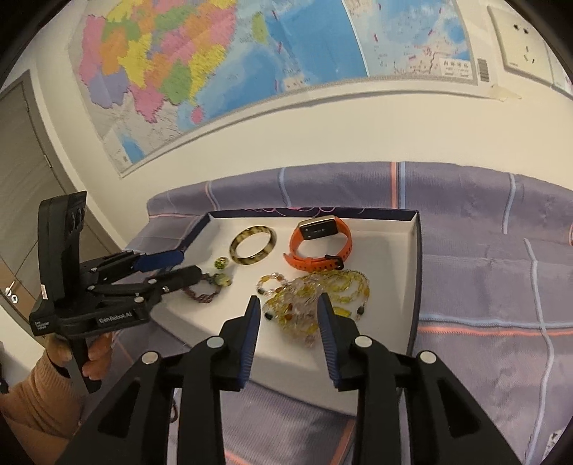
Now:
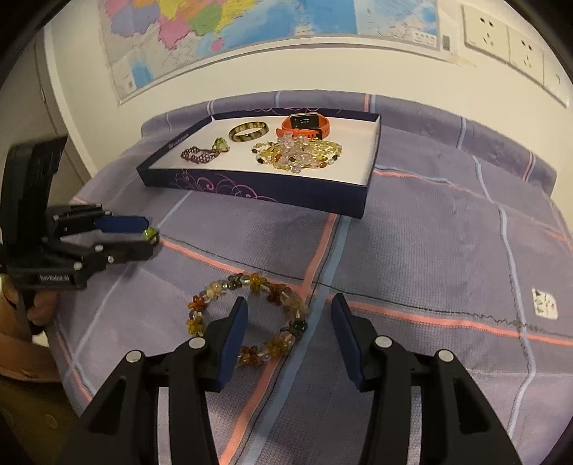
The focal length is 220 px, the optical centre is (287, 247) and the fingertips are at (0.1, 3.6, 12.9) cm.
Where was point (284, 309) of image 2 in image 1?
out of view
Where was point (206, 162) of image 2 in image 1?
[207, 303]
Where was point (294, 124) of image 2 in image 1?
[306, 235]
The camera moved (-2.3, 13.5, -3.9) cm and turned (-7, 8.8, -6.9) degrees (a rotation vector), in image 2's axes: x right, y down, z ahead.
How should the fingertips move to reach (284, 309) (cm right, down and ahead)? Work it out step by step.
In image 1: out of view, so can't triangulate
Depth by eye ~ 12.7 cm
Right of the camera = (x - centre x) * depth / focal length = (284 - 287) * 12.7 / 220 = -0.2 cm
Down from the camera = (y - centre y) * depth / focal length = (309 - 247) * 12.7 / 220 = 3.6 cm
Offset = (right, down, depth) - fingertips = (-0.2, 3.6, 12.7) - (0.1, 3.6, 12.9) = (-0.3, 0.0, -0.2) cm
Between the fingers? yes
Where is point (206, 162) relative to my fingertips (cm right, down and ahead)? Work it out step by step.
In image 1: (207, 303)
Lens distortion: too large to triangulate
Depth by eye ~ 26.3 cm
Right of the camera ~ -10.9 cm
Down from the camera ~ -11.4 cm
Offset = (right, down, depth) - fingertips = (-10.9, -11.4, 26.3) - (0.1, 3.6, 12.9) = (-11.0, -15.0, 13.4) cm
Between the fingers? no
